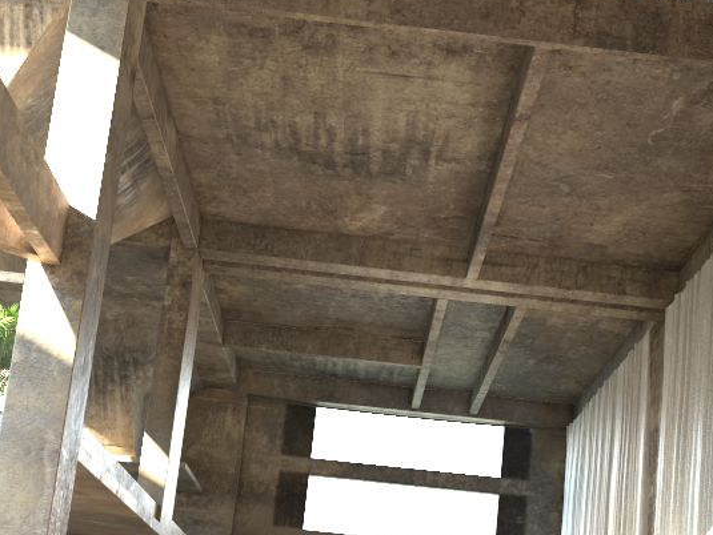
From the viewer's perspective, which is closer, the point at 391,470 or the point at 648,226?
the point at 648,226

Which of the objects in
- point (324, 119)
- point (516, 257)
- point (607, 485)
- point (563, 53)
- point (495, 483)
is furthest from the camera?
point (495, 483)

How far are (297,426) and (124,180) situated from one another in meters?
12.0

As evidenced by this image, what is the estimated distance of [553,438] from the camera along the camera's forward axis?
2864 cm

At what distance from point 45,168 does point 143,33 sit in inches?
151

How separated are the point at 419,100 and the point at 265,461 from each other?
14602 millimetres

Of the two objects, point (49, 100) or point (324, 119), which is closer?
point (49, 100)

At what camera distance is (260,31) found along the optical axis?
14726 millimetres

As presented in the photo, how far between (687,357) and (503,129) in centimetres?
486

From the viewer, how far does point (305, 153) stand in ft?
57.7

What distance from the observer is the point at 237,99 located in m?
16.3

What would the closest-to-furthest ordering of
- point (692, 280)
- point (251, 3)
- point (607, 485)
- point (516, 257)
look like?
1. point (251, 3)
2. point (692, 280)
3. point (516, 257)
4. point (607, 485)

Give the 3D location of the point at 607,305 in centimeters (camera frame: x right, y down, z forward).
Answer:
(439, 66, 2057)

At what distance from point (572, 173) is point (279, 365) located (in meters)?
12.6

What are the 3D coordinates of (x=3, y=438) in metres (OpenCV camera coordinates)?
(-3.46, 1.67, 11.51)

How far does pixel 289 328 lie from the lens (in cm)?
2530

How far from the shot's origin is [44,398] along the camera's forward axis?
38.3ft

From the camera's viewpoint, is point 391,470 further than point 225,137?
Yes

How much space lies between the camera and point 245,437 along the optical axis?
28559mm

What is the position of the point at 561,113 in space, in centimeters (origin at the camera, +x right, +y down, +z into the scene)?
(266, -195, 1567)

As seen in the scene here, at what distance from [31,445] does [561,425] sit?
19.0 metres

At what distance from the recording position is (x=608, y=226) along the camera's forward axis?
18.7 meters

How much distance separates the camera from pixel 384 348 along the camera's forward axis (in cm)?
2517
